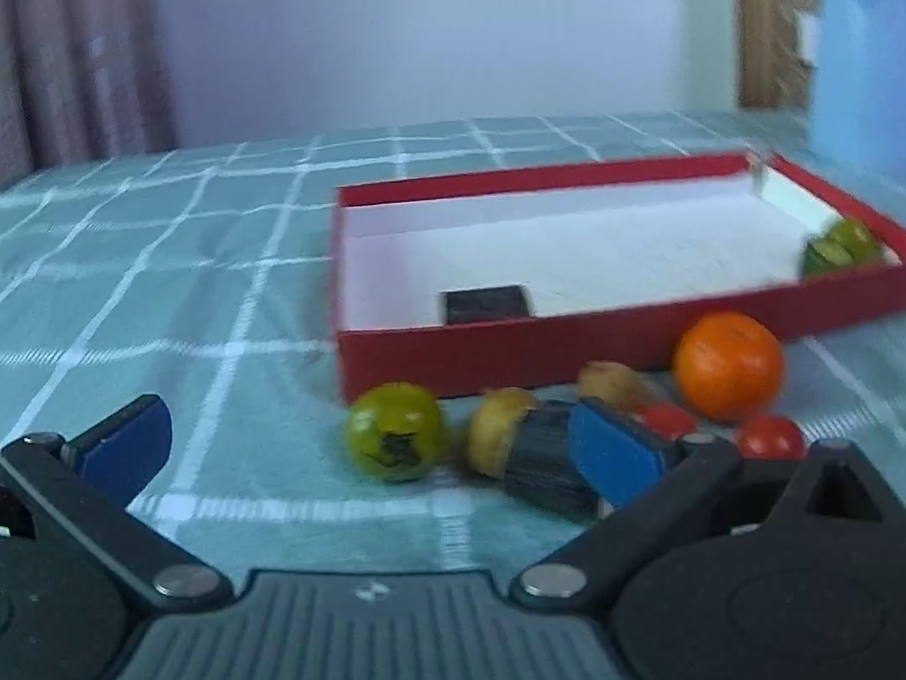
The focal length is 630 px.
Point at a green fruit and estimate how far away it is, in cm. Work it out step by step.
Location: (396, 424)
Endpoints: (348, 448), (443, 416)
Apparent size = √((443 − 348)² + (448 − 416)²) = 100 px
Real size ≈ 3.1 cm
Depth = focal length × real size ÷ apparent size = 630 × 3.1 ÷ 100 = 19.5 cm
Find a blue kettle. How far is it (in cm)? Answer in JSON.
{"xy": [872, 91], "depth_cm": 43.3}
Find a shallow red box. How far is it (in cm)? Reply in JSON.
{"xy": [620, 253], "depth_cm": 33.4}
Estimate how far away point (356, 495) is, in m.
0.188
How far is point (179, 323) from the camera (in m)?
0.308
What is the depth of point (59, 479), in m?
0.079
